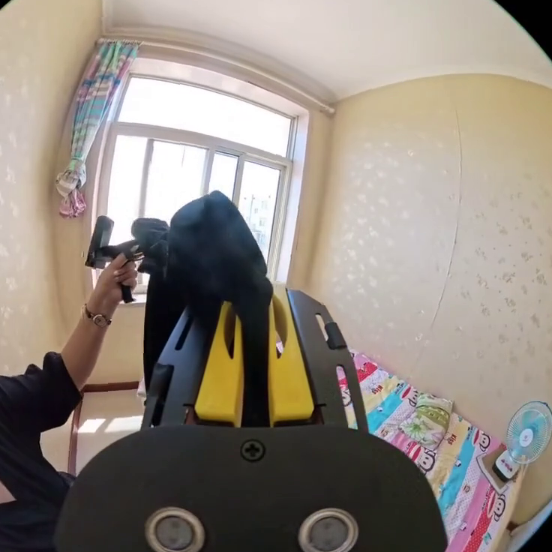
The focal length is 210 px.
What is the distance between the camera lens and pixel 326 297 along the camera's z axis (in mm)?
2033

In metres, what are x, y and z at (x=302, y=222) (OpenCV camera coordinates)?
(0.267, -0.525, 2.044)

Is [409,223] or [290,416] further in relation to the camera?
[409,223]

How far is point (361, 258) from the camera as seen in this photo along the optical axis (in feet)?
5.687

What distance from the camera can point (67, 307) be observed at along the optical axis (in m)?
1.032

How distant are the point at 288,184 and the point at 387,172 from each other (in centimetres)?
96.4

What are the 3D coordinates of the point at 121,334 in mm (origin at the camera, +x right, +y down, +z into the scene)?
(-1209, 455, 1327)

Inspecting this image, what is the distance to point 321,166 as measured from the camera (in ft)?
6.521

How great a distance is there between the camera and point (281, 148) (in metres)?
1.957

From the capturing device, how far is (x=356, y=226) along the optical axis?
1774mm

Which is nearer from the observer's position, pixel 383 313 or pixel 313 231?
pixel 383 313

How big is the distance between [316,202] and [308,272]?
724 mm

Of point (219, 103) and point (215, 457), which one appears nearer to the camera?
point (215, 457)

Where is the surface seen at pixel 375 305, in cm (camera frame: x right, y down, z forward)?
(80.5, 22.7, 160.2)

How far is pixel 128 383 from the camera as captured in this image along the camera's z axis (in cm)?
148.1

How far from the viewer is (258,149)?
1784mm

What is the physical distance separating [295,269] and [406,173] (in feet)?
4.362

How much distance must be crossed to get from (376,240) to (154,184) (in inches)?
71.50

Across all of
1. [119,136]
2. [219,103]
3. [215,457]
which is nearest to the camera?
[215,457]

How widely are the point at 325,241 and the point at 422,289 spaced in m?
1.020

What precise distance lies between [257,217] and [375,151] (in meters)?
1.271

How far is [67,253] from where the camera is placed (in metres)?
0.968

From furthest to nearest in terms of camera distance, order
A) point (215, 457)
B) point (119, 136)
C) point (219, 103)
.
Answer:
point (219, 103) → point (119, 136) → point (215, 457)
